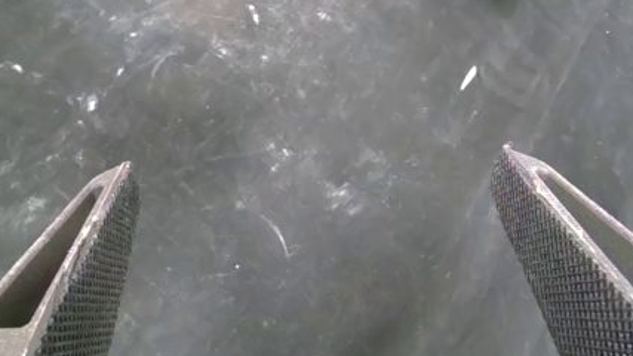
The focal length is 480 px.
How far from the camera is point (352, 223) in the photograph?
0.871 feet

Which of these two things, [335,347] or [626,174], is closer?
[335,347]

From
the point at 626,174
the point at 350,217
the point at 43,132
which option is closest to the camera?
the point at 43,132

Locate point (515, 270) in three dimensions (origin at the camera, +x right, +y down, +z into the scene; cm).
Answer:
(12.1, 5.7, 30.2)

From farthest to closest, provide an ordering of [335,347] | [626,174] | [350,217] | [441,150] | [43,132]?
[626,174]
[441,150]
[350,217]
[335,347]
[43,132]

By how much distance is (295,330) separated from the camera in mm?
238

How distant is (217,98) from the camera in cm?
25.1

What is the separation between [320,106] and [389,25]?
0.257 ft

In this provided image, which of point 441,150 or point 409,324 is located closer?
point 409,324

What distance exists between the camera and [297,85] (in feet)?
0.895

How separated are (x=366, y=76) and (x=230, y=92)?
87 mm

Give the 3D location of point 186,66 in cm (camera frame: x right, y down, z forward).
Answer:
(-6.9, -5.9, 24.9)

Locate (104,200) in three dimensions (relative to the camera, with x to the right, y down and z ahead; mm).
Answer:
(-42, 5, 92)

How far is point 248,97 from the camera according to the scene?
0.259 meters

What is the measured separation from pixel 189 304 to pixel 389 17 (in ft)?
0.703

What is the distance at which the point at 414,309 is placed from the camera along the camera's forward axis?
268 millimetres

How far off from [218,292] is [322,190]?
79mm

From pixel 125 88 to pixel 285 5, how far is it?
0.354 ft

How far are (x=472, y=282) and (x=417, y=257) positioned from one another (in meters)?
0.039

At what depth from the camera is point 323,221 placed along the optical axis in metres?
0.259

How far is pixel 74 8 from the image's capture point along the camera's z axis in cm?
23.2

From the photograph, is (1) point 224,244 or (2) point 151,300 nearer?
(2) point 151,300

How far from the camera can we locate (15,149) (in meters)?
0.206
